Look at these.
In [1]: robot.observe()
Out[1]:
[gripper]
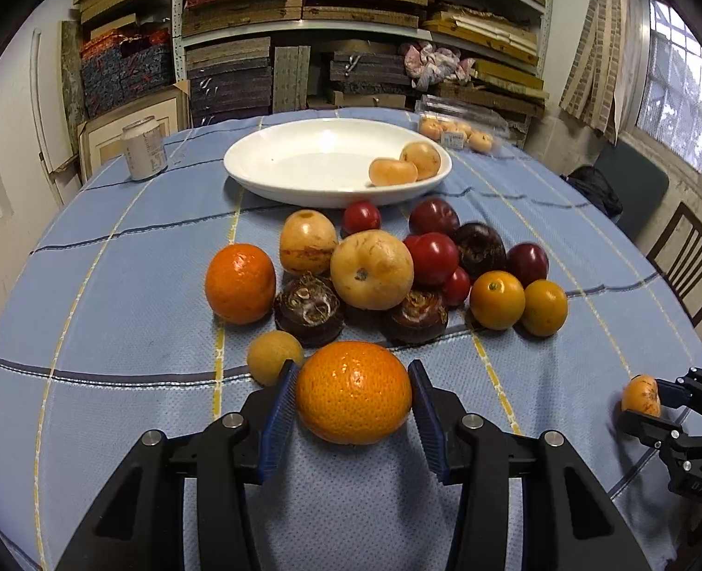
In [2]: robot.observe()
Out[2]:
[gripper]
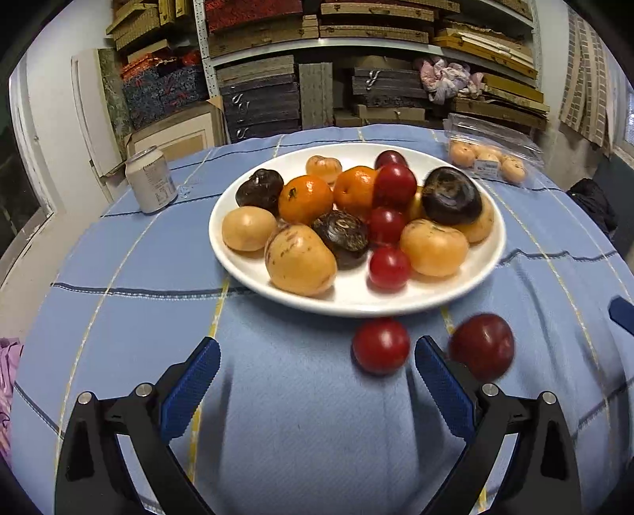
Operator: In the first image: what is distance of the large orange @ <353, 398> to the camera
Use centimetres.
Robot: ~9.3 cm
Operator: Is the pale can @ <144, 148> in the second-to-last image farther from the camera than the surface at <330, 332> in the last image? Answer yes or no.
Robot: yes
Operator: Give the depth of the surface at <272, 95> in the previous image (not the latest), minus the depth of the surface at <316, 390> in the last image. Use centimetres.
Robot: 96.6 cm
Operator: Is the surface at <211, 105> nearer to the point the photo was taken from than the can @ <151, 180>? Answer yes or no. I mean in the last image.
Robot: no
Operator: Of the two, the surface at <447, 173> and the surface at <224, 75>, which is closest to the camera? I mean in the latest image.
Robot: the surface at <447, 173>
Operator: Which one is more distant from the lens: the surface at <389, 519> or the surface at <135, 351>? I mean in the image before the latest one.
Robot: the surface at <135, 351>
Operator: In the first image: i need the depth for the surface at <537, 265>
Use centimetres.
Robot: ~17.8 cm
